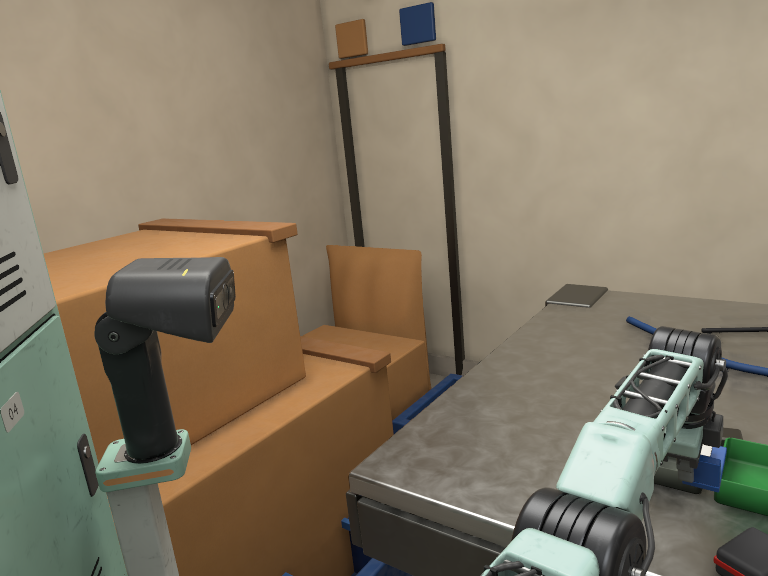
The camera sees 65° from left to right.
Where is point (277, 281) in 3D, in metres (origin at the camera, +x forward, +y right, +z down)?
(1.857, -0.329, -0.020)

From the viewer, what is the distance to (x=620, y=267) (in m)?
2.835

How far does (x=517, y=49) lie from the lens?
281.9 cm

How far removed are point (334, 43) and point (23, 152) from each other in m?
1.820

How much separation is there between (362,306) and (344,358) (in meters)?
1.144

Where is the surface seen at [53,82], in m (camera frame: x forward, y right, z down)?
(2.250, -1.237, -0.769)

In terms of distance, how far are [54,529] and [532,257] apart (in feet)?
9.200

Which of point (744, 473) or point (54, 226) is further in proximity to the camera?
point (54, 226)

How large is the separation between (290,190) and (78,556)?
289.7 centimetres

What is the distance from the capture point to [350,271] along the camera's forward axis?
3.254m

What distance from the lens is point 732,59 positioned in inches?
92.67

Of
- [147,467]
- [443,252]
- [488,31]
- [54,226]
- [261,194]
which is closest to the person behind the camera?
[147,467]

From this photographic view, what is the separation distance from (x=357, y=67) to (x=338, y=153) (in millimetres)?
508

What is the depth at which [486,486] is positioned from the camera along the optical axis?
1.138 meters

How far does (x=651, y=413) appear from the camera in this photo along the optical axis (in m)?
0.655

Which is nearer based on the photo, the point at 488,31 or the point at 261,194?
the point at 488,31

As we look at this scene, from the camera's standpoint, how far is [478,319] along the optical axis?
3.370 meters

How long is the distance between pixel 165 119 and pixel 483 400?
77.51 inches

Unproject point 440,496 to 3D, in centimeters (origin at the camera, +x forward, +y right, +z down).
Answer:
(112.2, 10.5, 38.9)

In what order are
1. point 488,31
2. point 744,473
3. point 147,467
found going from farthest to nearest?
point 488,31 > point 744,473 > point 147,467

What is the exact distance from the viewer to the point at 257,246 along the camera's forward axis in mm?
1778

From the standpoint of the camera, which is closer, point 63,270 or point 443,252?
point 63,270

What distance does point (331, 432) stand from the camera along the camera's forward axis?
190.0 centimetres
